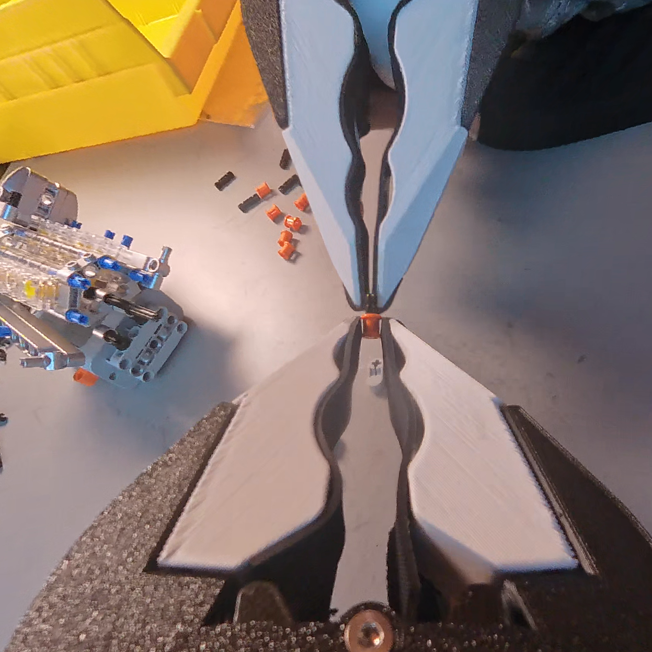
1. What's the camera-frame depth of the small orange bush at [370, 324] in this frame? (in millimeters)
Approximately 149 millimeters
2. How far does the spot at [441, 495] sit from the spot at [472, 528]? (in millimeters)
Approximately 8 millimeters
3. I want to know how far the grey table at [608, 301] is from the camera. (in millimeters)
Approximately 176 millimeters
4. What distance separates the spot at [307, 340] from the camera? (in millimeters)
Approximately 227 millimeters
